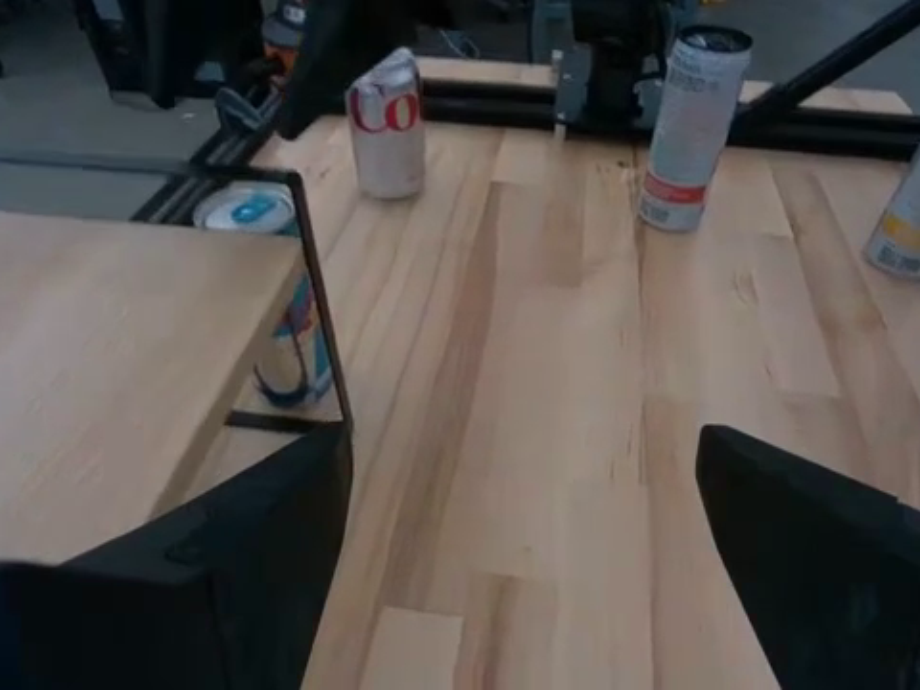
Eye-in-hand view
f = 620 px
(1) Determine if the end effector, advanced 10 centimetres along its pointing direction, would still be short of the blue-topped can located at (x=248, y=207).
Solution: yes
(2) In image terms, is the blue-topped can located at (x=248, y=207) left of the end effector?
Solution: yes
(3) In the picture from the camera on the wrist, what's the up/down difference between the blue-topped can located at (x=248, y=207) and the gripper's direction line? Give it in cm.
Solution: up by 1.5 centimetres
